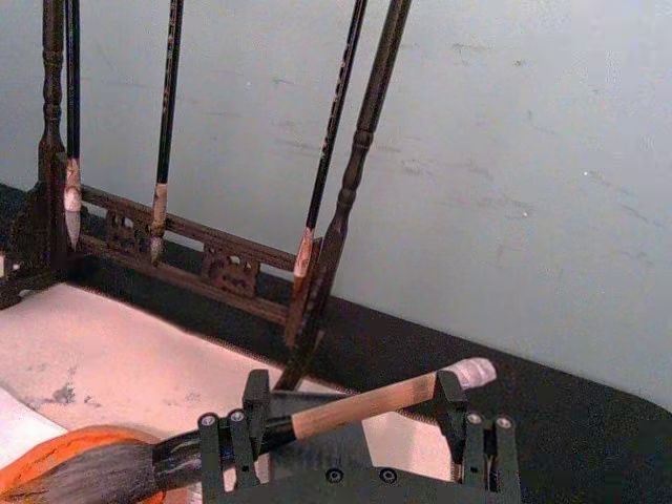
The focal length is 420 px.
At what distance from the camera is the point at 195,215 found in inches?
20.12

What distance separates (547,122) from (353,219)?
0.211m

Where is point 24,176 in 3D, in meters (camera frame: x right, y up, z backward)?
(-0.424, 0.104, -0.562)

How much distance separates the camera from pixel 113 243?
349mm

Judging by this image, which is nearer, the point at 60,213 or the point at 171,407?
the point at 171,407

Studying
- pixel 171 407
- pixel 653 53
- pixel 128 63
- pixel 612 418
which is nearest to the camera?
pixel 171 407

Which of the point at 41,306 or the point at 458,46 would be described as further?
the point at 458,46

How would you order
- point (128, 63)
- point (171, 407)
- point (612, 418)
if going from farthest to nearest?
point (128, 63) > point (612, 418) > point (171, 407)

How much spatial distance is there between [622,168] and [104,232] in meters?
0.466

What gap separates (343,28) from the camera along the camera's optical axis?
398 millimetres

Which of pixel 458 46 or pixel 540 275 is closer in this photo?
pixel 458 46

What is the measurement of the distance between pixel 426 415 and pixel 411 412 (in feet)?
0.043

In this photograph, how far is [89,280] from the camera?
0.395 m

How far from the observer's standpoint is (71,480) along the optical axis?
0.202m

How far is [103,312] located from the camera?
36.2 cm

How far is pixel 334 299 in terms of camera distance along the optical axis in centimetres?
48.3

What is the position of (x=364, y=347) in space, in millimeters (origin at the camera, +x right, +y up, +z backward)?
(31, -94, -411)

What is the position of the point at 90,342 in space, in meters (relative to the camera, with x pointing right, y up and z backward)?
(-0.194, -0.072, -0.328)

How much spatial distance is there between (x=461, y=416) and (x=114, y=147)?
0.519 m

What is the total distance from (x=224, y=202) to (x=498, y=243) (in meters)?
0.313

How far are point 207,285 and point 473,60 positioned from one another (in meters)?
0.311

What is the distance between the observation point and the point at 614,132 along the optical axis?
36.9cm

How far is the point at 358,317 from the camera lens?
18.03 inches
